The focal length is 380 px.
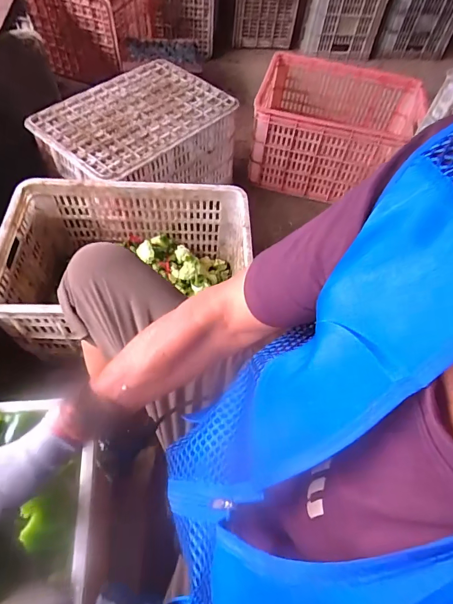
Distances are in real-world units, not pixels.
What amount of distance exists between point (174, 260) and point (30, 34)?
0.90m

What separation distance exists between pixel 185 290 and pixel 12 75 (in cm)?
91.4

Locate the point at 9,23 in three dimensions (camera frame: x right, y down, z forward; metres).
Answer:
(-0.661, -0.849, 1.149)

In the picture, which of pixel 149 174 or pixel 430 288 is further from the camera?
pixel 149 174

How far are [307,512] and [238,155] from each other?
51.82 inches

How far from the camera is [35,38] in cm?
123.1

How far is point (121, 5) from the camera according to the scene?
145.9cm

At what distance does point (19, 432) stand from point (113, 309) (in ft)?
0.86

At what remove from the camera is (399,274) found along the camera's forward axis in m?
0.21

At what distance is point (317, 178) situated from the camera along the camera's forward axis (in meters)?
1.25

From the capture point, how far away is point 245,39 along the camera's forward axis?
1878 mm

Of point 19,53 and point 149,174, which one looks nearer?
point 149,174

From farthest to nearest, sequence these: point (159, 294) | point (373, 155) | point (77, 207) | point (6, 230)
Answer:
point (373, 155)
point (77, 207)
point (6, 230)
point (159, 294)

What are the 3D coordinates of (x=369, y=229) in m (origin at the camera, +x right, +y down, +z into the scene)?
(0.092, -0.047, 0.241)

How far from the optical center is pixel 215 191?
2.966ft

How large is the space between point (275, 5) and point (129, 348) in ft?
6.52

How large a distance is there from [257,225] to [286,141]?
0.30 m

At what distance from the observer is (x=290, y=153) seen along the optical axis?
3.939 ft

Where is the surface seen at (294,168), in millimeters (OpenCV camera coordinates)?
(225, -440, 1240)

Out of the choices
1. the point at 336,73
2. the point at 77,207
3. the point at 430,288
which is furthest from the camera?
the point at 336,73

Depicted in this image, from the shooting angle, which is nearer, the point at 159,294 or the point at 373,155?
the point at 159,294

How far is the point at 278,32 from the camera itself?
179.9 centimetres

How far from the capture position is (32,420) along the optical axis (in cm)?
58.8
